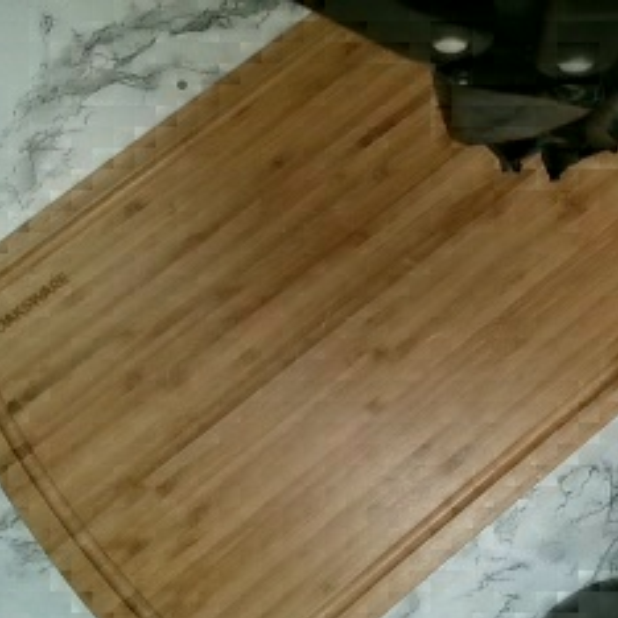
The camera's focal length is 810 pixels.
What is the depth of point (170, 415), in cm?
45.0
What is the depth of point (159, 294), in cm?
46.2
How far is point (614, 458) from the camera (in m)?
0.46
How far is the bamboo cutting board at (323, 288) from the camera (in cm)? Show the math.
Physical size ~ 29.5 cm
Edges: (187, 107), (495, 517)
Apparent size = sqrt((495 - 187)**2 + (517 - 107)**2) = 513 px
Depth = focal length * physical size / apparent size = 810 * 29.5 / 513 = 46.6 cm
